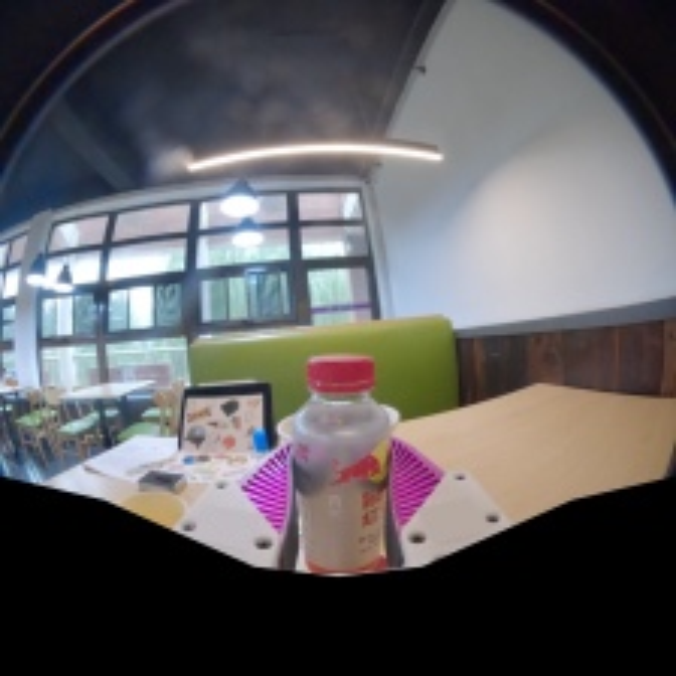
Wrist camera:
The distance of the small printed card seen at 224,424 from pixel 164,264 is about 114.6 in.
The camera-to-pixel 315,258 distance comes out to 121.5 in.
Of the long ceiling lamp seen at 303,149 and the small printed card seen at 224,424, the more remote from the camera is the long ceiling lamp.
